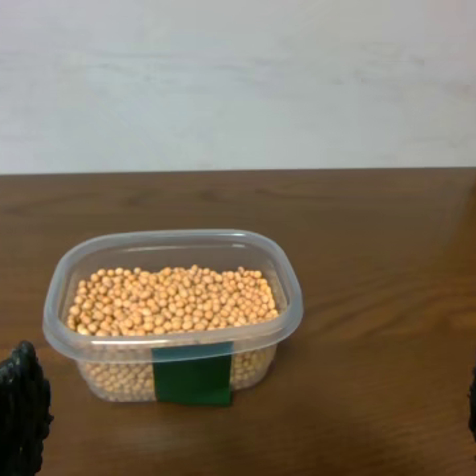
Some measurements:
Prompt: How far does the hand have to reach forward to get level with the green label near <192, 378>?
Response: 128 mm more.

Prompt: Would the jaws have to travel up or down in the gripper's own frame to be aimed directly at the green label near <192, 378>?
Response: You'd move down.

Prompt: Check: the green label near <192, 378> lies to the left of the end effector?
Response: yep

